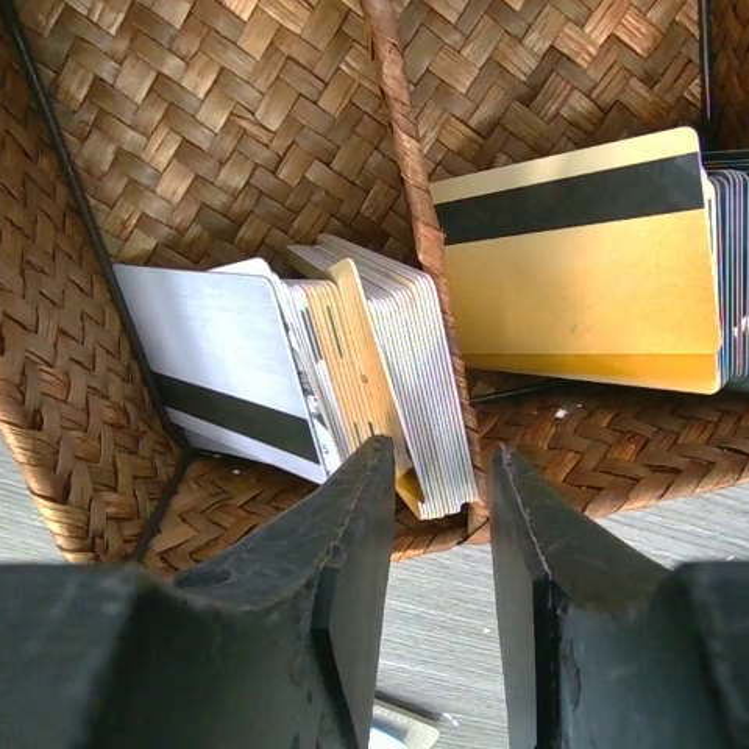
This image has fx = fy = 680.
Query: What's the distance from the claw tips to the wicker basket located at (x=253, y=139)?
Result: approximately 0.110 m
